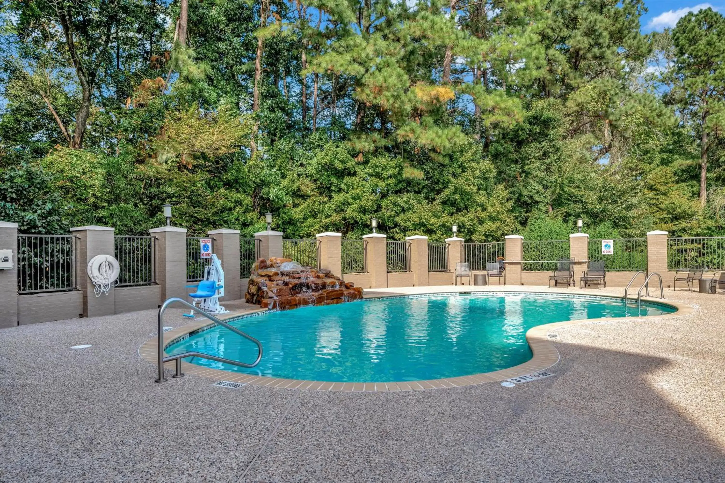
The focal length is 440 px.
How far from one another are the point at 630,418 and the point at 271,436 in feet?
9.08

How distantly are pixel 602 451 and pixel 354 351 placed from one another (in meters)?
4.64

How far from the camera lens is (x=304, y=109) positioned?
24453mm

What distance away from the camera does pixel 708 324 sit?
7.81m

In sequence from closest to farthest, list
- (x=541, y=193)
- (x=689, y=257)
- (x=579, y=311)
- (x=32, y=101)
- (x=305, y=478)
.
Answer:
(x=305, y=478) → (x=579, y=311) → (x=689, y=257) → (x=32, y=101) → (x=541, y=193)

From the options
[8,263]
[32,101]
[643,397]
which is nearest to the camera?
[643,397]

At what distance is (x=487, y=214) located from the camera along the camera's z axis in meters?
22.0

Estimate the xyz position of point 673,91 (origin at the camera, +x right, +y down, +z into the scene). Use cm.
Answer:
(1827, -881, 2588)

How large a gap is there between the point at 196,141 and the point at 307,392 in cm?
1494

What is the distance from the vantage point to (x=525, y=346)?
734cm

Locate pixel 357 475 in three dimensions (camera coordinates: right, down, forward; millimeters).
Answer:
(-32, 1372, 2588)

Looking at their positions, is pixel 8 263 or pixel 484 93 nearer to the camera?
pixel 8 263

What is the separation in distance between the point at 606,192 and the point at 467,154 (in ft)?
26.4

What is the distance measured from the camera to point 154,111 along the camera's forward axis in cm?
1764

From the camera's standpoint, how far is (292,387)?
4398 millimetres

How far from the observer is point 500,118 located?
2127 cm

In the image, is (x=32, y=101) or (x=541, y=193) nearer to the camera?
(x=32, y=101)

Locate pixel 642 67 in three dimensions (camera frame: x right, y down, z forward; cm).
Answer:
(1787, -1112, 2817)

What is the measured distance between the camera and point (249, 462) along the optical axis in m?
2.76

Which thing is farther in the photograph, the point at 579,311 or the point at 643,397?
the point at 579,311

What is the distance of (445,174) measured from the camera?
73.9 feet

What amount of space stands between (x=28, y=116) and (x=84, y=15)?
17.4 feet

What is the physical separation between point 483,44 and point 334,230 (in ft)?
35.5
